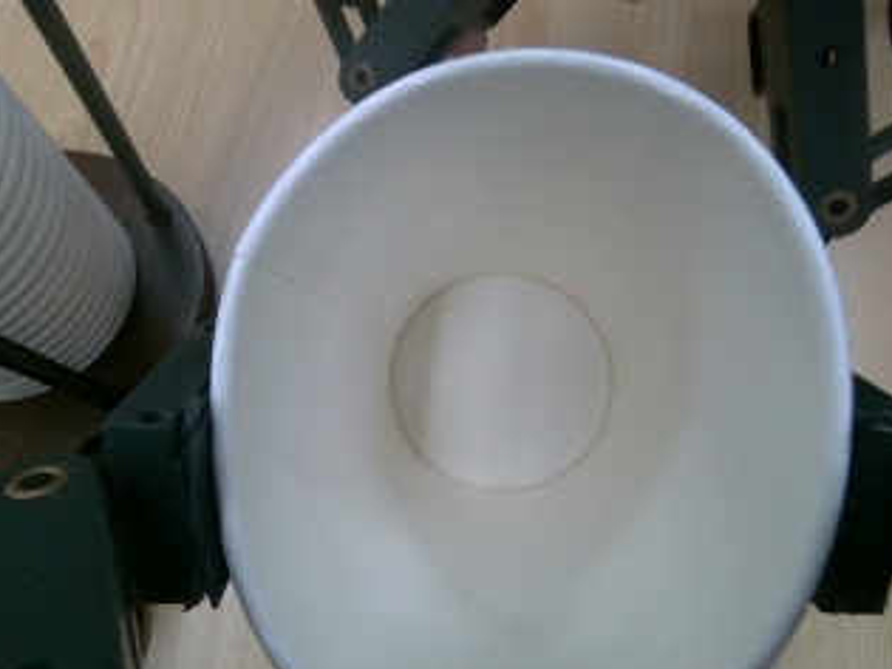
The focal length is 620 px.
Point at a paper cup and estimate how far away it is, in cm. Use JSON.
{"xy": [528, 398], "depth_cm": 11.5}
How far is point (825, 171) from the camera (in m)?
0.097
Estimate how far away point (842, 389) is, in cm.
6.3
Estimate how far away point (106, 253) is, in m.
0.181
